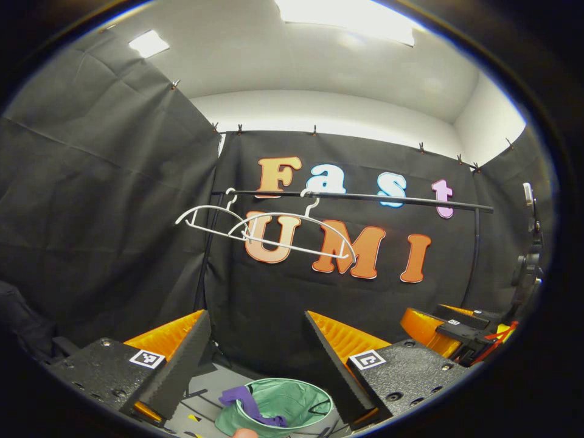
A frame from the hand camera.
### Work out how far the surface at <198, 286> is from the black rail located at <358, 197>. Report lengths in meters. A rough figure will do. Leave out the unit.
1.03

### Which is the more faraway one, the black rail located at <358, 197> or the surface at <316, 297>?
surface at <316, 297>

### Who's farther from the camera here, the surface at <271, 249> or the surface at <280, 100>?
surface at <280, 100>

